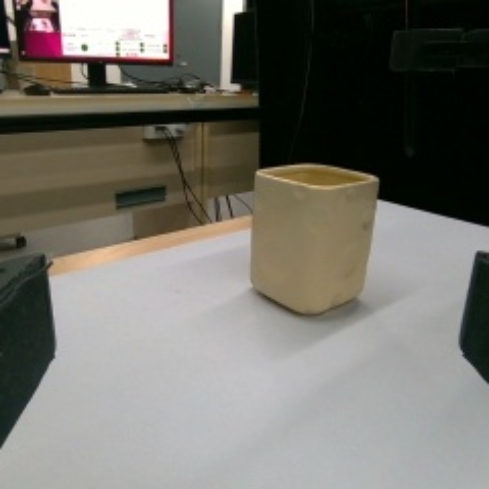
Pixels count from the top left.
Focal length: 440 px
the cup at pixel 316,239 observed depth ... 0.33 metres
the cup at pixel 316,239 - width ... 0.10 metres
